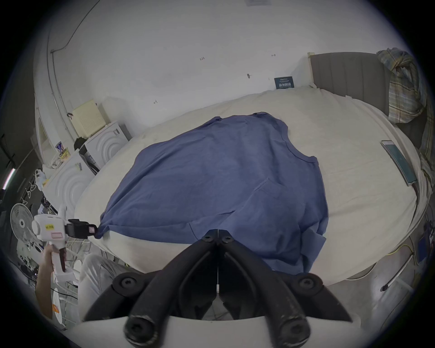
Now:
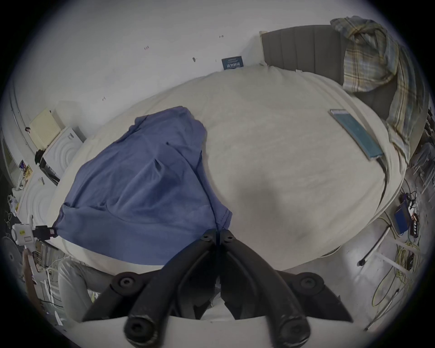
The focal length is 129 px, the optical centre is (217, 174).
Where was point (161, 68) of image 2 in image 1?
[216, 81]
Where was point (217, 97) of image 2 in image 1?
[289, 117]
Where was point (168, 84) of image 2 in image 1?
[222, 97]
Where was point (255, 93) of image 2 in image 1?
[322, 119]
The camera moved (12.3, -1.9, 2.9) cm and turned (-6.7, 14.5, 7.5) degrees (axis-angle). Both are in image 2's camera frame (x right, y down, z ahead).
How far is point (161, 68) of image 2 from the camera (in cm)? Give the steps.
In image 1: (216, 81)
Lens distortion: too large to triangulate
Depth ≈ 78.3 cm
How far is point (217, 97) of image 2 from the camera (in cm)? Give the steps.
In image 1: (289, 117)
Lens distortion: too large to triangulate
Depth ≈ 37.9 cm
